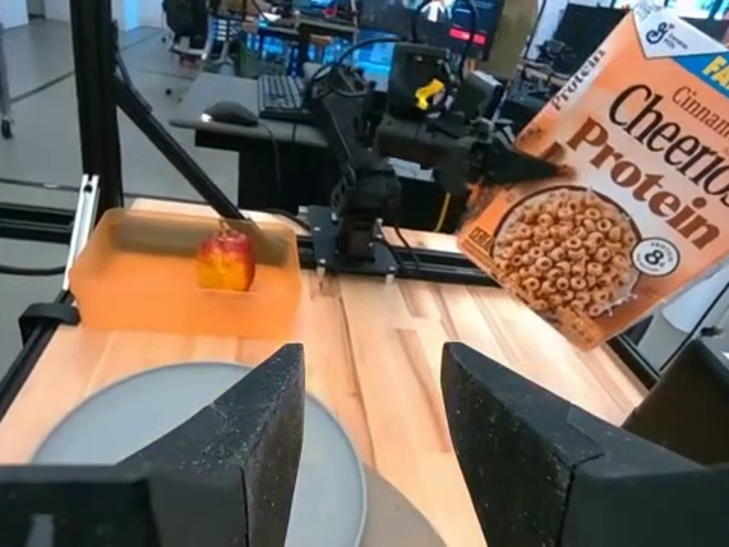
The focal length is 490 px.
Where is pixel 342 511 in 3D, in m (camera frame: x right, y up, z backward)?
(-0.018, -0.193, -0.399)

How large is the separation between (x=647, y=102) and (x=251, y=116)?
85.2cm

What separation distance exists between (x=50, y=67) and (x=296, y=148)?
405.3 centimetres

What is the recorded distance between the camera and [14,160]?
2.663 m

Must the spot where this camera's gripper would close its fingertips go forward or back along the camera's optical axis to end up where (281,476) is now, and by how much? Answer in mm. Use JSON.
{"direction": "back", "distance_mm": 31}

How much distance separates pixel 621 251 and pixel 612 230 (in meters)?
0.025

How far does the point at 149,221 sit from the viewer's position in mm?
655

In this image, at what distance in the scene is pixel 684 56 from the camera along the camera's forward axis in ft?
1.499

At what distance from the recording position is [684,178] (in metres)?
0.485

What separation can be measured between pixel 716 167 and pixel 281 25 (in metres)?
4.134

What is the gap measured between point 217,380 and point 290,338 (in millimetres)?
120

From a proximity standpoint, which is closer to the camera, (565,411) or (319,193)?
(565,411)

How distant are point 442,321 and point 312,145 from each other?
1.938 feet

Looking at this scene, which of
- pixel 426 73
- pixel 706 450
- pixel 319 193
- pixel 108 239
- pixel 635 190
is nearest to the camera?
pixel 706 450

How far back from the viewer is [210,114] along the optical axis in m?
1.093

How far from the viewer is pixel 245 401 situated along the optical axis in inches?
2.96

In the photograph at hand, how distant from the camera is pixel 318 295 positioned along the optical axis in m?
0.686

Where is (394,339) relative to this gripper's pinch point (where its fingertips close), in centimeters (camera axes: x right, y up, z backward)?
(3.4, -6.5, -52.6)

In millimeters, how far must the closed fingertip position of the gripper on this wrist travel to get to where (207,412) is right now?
46

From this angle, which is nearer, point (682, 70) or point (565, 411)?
point (565, 411)

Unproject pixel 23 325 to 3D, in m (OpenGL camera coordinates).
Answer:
(-0.378, -0.058, -0.520)

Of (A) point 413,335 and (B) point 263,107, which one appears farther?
(B) point 263,107

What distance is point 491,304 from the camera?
766mm

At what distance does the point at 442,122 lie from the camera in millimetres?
567

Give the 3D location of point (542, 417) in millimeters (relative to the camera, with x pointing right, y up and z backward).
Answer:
(25, -20, -71)

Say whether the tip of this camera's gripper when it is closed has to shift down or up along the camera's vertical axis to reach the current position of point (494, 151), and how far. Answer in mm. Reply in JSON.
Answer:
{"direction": "up", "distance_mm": 151}

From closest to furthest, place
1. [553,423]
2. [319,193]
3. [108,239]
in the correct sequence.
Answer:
1. [553,423]
2. [108,239]
3. [319,193]
